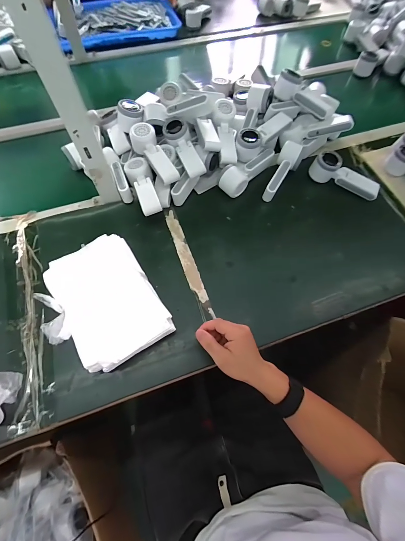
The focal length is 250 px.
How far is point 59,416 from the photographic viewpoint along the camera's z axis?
0.400 metres

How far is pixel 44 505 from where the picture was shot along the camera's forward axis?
22.55 inches

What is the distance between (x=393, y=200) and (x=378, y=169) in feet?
0.394

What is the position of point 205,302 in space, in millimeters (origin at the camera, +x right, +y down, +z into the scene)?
(5, 62, 487)

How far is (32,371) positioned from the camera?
0.427 m

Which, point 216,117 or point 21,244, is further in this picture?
point 216,117

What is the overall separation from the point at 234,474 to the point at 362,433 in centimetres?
25.9

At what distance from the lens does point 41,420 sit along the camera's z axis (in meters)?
0.395

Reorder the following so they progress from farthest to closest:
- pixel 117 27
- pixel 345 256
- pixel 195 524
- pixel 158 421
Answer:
pixel 117 27 → pixel 345 256 → pixel 158 421 → pixel 195 524

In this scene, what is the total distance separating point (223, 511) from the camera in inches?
17.16

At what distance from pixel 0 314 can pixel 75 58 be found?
92.5cm

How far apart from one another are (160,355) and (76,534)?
482 mm

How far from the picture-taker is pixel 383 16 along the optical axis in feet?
3.129

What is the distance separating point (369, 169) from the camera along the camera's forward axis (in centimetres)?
65.4

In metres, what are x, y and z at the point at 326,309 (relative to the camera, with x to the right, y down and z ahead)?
(0.236, 0.074, 0.479)

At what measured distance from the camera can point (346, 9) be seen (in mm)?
1076

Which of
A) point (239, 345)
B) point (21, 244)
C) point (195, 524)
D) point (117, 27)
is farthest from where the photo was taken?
point (117, 27)

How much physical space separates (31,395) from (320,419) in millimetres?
466

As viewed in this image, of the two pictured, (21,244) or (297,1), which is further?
(297,1)

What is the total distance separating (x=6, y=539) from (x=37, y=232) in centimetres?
63.8

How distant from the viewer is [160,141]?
24.76 inches

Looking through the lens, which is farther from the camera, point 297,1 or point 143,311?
point 297,1

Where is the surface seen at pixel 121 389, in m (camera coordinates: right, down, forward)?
(-0.137, 0.200, 0.423)
